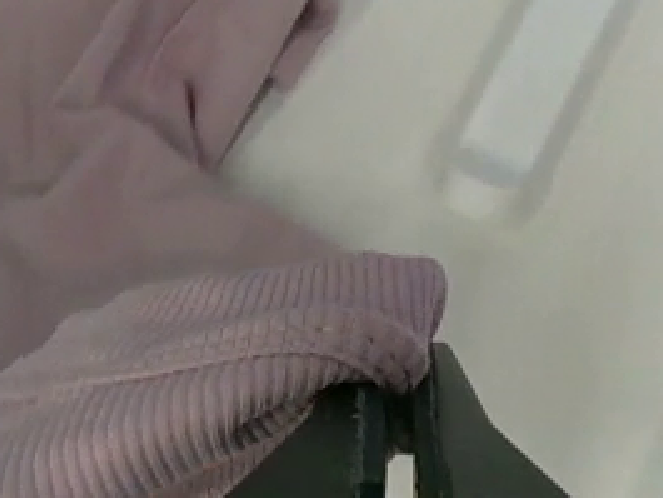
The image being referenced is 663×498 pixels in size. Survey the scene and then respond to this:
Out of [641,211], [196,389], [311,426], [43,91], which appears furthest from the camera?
[43,91]

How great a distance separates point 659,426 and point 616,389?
2.0 cm

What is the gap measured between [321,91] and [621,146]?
0.119 metres

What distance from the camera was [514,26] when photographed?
37.8cm

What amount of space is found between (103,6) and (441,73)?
135 millimetres

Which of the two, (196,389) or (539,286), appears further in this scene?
(539,286)

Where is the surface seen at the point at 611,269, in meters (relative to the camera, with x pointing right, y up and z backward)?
(0.103, -0.007, -0.354)

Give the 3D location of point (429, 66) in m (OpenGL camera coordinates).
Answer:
(0.039, 0.071, -0.382)

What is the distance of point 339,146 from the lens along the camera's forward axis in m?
0.383

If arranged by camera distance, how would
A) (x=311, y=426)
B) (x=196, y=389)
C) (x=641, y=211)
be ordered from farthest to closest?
(x=641, y=211) → (x=196, y=389) → (x=311, y=426)

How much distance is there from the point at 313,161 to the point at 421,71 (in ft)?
0.180

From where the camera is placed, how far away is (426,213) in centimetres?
37.1

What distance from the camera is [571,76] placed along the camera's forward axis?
35.1 centimetres

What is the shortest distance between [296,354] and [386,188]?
0.250m

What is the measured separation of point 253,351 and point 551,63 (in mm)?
250

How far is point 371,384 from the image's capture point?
12.3cm

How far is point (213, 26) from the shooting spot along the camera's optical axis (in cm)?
38.4

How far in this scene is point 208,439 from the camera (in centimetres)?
13.7

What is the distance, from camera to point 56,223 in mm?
376

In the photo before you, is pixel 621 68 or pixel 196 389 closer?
pixel 196 389

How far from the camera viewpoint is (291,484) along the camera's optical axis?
0.302 ft

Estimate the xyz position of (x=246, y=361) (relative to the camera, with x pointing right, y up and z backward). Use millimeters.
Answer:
(-11, -15, -136)
